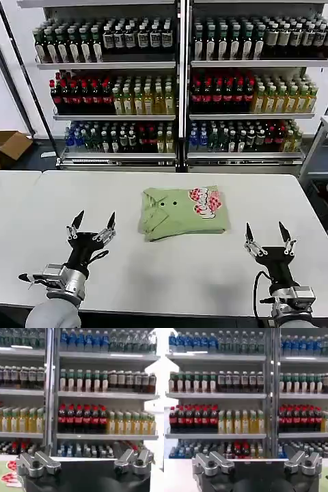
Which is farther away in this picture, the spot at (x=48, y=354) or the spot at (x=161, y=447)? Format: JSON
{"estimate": "spot at (x=161, y=447)"}
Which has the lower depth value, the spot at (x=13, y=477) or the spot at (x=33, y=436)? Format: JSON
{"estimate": "spot at (x=13, y=477)"}
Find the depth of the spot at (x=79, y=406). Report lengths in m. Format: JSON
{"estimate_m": 1.44}
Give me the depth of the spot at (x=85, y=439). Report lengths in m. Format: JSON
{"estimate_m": 1.57}
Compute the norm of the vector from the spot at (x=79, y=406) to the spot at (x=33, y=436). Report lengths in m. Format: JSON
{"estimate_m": 0.47}
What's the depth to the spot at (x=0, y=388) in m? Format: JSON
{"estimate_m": 1.33}
